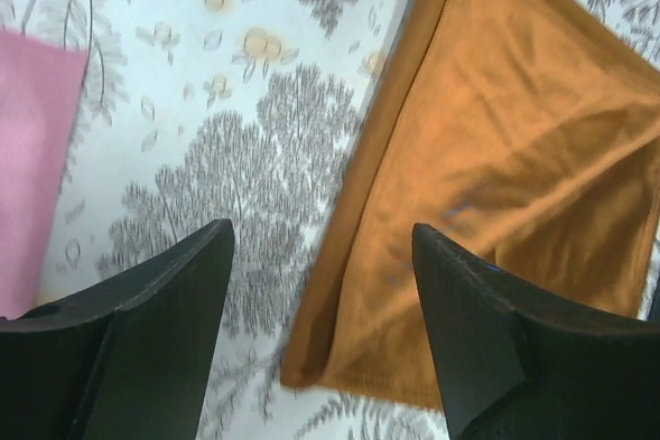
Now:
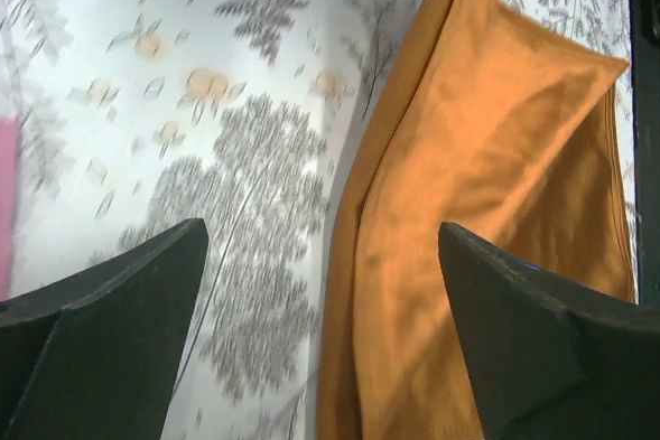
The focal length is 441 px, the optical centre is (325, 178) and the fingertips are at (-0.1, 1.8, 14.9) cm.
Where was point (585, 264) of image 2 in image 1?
[592, 287]
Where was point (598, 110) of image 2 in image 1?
[657, 144]
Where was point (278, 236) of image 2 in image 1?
[298, 201]
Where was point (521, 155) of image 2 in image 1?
[560, 167]
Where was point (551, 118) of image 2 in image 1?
[603, 140]
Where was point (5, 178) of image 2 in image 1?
[70, 101]
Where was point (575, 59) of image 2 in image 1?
[647, 90]
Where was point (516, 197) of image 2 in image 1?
[542, 204]
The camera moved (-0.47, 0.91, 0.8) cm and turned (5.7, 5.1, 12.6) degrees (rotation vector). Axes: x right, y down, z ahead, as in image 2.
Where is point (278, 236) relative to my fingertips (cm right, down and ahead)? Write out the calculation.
In image 1: (298, 201)
Lens distortion: small
Corrected for the turn = (298, 201) rotated by (-5.7, -5.1, -12.6) degrees = (269, 255)
Shift in y = 255 − 236 = 19 px
Pixels from centre = 255 − 178 = 77 px
Depth = (focal length × move down − pixels from centre × move ahead) / shift = (441 × 0.91 − 77 × 0.8) / 19 = (401.31 − 61.6) / 19 = 339.71 / 19 = 17.9 cm
Right of the camera = (x − centre x) × depth / focal length = (278 − 325) × 17.9 / 441 = -1.9 cm
Down from the camera = (y − centre y) × depth / focal length = (236 − 178) × 17.9 / 441 = 2.4 cm
From the fingertips = (right, down, depth) − fingertips = (-1.9, 2.4, 17.9) − (-0.1, 1.8, 14.9) = (-1.8, 0.6, 3.0) cm
Would the fingertips close on that exact spot? no
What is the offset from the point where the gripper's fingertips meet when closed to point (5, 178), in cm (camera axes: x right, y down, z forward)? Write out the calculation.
In image 1: (70, 101)
Lens distortion: small
Corrected for the turn = (70, 101) rotated by (-5.7, -5.1, -12.6) degrees = (10, 207)
Shift in y = 207 − 178 = 29 px
Pixels from centre = 207 − 178 = 29 px
Depth = (focal length × move down − pixels from centre × move ahead) / shift = (441 × 0.91 − 29 × 0.8) / 29 = (401.31 − 23.2) / 29 = 378.11 / 29 = 13.0 cm
Right of the camera ≈ -9.6 cm
Down from the camera ≈ 0.0 cm
From the fingertips = (right, down, depth) − fingertips = (-9.6, 0.0, 13.0) − (-0.1, 1.8, 14.9) = (-9.5, -1.8, -1.9) cm
Would the fingertips close on that exact spot? no
